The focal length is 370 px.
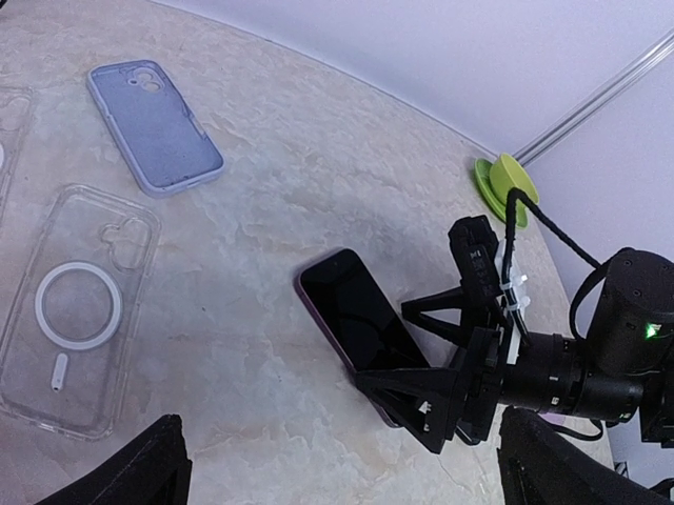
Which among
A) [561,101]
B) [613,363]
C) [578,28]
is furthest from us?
[561,101]

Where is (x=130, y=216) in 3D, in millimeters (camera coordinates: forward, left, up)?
(228, 143, 25)

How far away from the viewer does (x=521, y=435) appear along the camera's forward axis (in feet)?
0.260

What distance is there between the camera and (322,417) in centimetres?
24.1

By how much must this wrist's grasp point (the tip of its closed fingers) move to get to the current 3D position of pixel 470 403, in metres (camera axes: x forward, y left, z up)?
(0.118, -0.082, -0.044)

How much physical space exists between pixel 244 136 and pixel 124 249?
165 millimetres

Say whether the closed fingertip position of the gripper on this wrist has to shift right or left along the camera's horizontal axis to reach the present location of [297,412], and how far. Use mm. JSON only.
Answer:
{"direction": "left", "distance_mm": 29}

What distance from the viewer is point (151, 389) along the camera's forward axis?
0.609 feet

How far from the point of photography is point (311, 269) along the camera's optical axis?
0.951ft

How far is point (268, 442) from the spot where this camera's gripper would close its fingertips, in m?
0.142

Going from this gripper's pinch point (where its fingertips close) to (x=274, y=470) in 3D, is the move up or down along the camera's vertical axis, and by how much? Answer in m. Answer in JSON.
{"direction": "down", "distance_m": 0.085}

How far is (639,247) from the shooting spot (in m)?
0.574

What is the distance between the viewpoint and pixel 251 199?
0.980ft

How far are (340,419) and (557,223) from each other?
72.5 cm

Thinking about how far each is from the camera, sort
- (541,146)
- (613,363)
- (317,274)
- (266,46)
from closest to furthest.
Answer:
(613,363) → (317,274) → (266,46) → (541,146)

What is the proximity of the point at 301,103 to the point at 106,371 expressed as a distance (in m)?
0.349

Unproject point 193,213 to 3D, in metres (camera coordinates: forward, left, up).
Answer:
(0.260, 0.107, 0.030)

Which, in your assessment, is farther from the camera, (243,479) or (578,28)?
(578,28)

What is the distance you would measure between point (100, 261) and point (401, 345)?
240 mm

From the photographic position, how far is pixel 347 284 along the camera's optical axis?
30.4 centimetres

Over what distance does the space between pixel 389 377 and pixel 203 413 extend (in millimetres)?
121

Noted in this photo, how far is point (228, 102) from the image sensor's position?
13.35 inches

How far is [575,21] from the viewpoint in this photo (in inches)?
19.05

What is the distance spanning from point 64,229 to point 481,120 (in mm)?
744

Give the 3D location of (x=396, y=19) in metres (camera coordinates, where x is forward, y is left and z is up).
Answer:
(0.480, -0.087, 0.351)

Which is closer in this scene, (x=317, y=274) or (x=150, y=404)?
(x=150, y=404)

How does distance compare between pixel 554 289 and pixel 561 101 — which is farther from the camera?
pixel 561 101
